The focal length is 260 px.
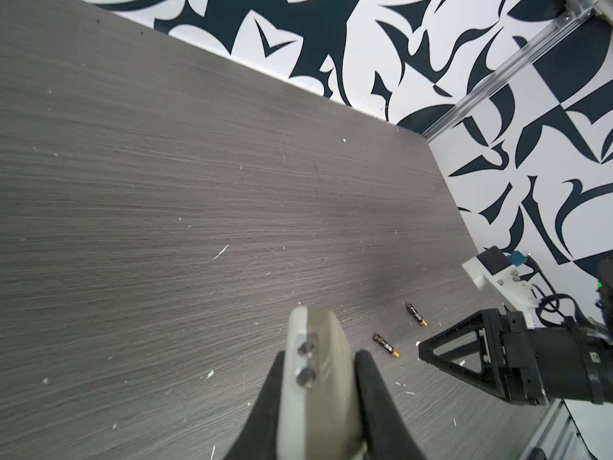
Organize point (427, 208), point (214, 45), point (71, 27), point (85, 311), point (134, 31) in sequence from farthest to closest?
point (427, 208) > point (214, 45) > point (134, 31) > point (71, 27) > point (85, 311)

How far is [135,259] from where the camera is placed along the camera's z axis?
0.265 metres

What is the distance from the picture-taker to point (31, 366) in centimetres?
20.7

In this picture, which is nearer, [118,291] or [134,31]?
[118,291]

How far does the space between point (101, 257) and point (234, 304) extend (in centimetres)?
13.0

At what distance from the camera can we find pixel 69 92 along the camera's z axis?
295mm

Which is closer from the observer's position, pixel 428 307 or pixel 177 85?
pixel 177 85

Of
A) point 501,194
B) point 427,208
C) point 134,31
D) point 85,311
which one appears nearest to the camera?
point 85,311

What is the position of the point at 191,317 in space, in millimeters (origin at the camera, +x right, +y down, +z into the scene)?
(-114, 81, 271)

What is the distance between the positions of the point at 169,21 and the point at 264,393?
53.1 centimetres

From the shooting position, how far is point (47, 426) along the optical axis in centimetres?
20.0

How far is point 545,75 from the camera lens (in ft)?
1.967

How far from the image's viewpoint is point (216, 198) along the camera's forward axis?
0.337 meters

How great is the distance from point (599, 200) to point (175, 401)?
2.750 ft

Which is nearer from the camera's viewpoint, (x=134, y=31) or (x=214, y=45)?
(x=134, y=31)

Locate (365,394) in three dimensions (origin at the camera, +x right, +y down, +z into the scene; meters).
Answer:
(0.016, 0.041, 0.071)

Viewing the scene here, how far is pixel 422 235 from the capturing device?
563 mm

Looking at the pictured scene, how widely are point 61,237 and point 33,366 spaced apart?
95mm

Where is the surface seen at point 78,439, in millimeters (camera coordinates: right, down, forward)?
(-164, 141, 205)

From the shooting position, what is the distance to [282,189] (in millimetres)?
402

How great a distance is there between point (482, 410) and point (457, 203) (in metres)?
0.532

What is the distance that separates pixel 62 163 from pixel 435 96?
0.805 meters

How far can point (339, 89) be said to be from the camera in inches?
23.94
